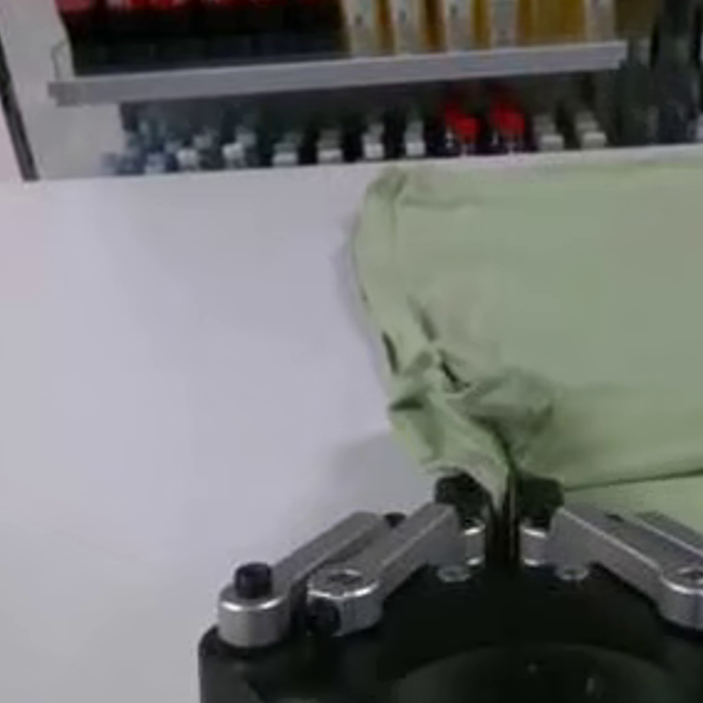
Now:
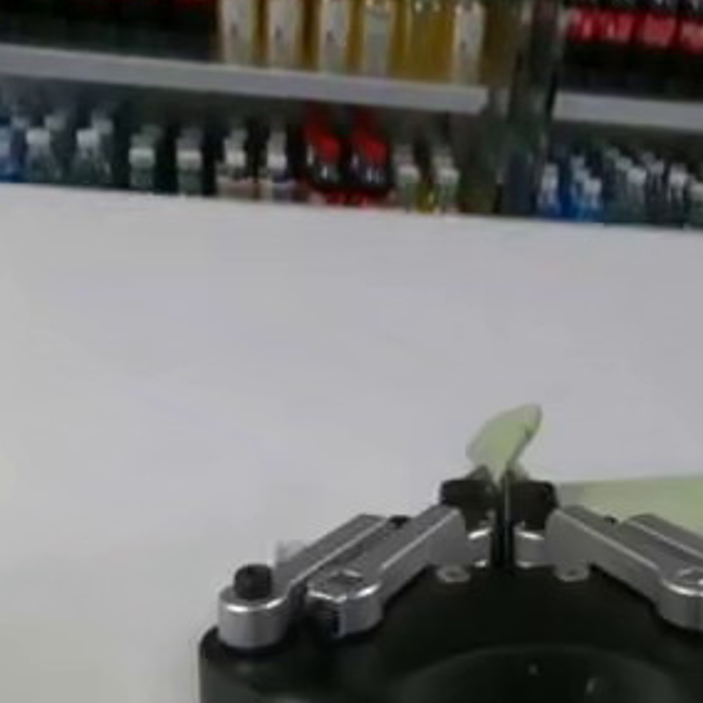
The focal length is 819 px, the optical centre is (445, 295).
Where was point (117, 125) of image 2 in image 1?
[260, 136]
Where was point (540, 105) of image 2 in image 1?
[687, 49]
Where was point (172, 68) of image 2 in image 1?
[303, 69]
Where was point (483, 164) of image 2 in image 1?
[631, 123]
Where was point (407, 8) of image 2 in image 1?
out of view
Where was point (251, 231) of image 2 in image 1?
[357, 191]
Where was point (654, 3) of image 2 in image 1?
out of view
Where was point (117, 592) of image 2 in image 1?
[167, 582]
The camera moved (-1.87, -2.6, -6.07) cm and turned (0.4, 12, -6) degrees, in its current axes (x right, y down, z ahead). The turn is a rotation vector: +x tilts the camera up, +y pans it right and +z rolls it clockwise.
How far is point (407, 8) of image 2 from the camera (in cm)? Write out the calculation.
In image 1: out of view, so can't triangulate
Depth ≈ 130.6 cm
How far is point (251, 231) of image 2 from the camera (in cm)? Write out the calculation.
In image 1: (357, 191)
Lens distortion: small
Corrected for the turn = (357, 191) rotated by (-0.4, -12, 6) degrees = (189, 174)
Shift in x = 189 − 251 = -62 px
Pixels from centre = 189 − 445 = -256 px
Depth = (focal length × move right − pixels from centre × move ahead) ÷ shift = (819 × (-1.87) − (-256) × (-6.07)) ÷ (-62) = (-1531.53 − 1553.92) ÷ (-62) = -3085.45 ÷ (-62) = 49.8 cm
